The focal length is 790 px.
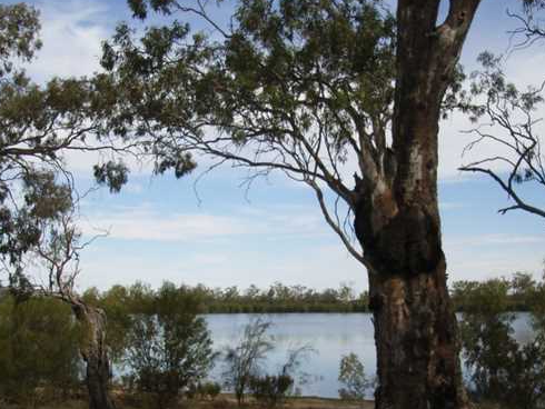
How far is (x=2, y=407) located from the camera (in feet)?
39.4

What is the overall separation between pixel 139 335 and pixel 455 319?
18.3 ft

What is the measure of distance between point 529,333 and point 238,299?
2392 cm

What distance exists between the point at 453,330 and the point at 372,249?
1515mm

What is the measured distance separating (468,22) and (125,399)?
783 centimetres

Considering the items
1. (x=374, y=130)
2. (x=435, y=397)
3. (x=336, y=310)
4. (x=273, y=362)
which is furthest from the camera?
(x=336, y=310)

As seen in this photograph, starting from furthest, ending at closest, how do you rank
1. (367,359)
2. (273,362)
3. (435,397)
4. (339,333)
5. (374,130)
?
(339,333) > (367,359) > (273,362) > (374,130) > (435,397)

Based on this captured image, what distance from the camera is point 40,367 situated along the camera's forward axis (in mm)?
13258

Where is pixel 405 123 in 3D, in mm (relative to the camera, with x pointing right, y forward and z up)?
(1760, 10536, 1063)

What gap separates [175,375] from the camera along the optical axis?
41.6 ft

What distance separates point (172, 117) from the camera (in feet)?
44.4

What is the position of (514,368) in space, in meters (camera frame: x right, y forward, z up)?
(4.31, 14.00, -2.92)

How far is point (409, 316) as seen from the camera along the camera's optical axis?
1032 cm

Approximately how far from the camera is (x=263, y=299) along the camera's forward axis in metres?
32.0

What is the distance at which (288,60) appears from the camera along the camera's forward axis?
1237 centimetres

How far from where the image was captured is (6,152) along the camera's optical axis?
1843 cm

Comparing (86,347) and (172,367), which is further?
(172,367)

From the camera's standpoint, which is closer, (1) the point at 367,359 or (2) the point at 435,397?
(2) the point at 435,397

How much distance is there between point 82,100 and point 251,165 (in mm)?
6411

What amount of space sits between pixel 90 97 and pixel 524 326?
1059 centimetres

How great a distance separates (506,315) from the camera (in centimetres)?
1499

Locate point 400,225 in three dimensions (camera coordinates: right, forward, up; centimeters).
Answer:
(169, 1038, -27)

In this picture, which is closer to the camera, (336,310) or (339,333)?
(339,333)
